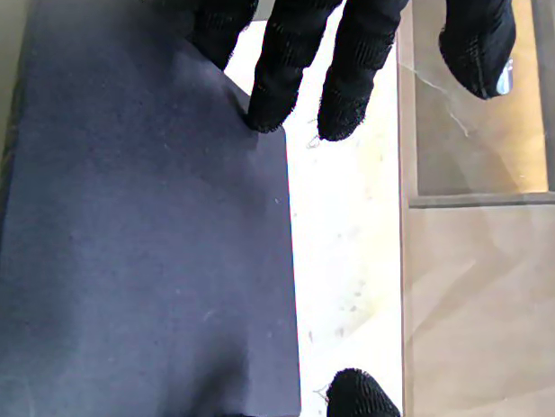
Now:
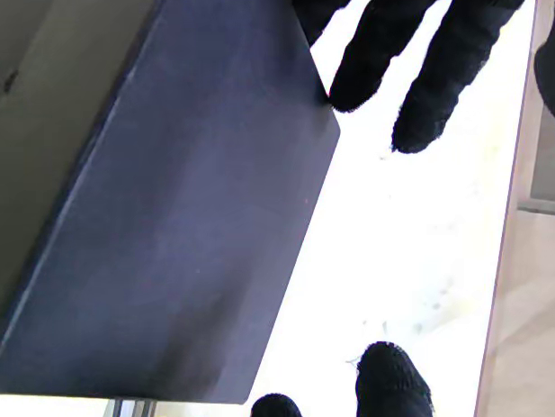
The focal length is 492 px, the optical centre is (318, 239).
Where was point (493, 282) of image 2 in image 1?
[397, 277]
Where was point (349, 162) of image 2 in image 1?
hidden
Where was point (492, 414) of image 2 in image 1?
[416, 396]
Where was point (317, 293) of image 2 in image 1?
hidden
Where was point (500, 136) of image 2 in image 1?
[382, 144]
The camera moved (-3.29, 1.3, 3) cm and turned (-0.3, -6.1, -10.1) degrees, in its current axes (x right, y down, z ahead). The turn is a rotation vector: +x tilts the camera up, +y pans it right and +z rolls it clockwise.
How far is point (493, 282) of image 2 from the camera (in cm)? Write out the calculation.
In image 1: (397, 277)
Lens distortion: small
Corrected for the turn = (397, 277) rotated by (0.3, 6.1, 10.1) degrees = (444, 293)
Shift in x = 444 - 493 = -49 px
Pixels from centre = 444 - 318 = 126 px
Depth = (focal length * move right - pixels from centre * move ahead) / shift = (492 * (-3.29) - 126 * 3) / (-49) = (-1618.68 - 378) / (-49) = -1996.68 / (-49) = 40.7 cm
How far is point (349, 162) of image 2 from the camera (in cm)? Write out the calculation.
In image 1: hidden, so can't triangulate
Depth: about 45.3 cm
